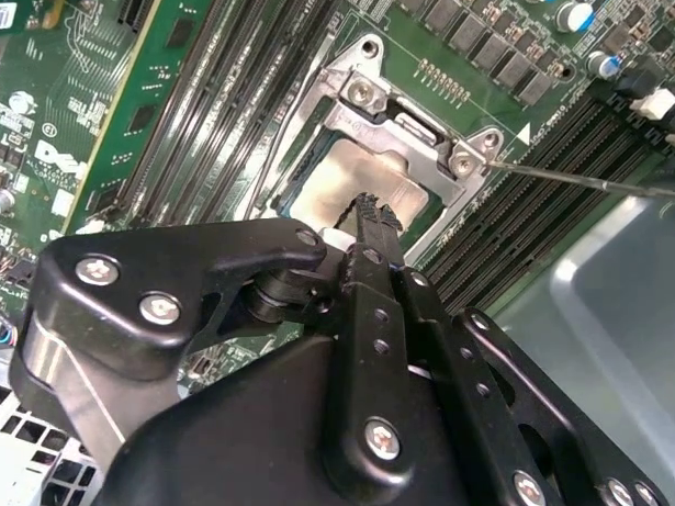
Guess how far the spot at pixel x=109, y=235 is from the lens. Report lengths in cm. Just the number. 7.7
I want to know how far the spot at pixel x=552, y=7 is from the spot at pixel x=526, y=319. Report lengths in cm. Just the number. 12.3
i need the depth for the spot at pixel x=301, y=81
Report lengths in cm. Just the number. 15.0
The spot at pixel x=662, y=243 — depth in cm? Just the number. 15.9
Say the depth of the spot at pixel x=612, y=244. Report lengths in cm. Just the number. 17.7
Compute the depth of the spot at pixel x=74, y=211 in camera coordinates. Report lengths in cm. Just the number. 13.9
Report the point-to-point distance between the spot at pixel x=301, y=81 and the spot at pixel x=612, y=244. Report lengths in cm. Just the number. 14.0
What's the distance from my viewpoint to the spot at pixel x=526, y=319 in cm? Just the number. 19.3
